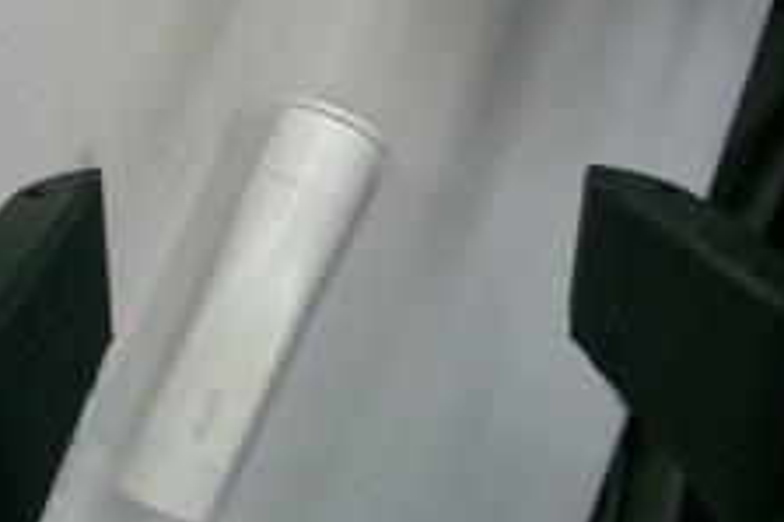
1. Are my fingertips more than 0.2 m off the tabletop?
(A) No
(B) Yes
A
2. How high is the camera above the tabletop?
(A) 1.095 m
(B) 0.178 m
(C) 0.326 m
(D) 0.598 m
B
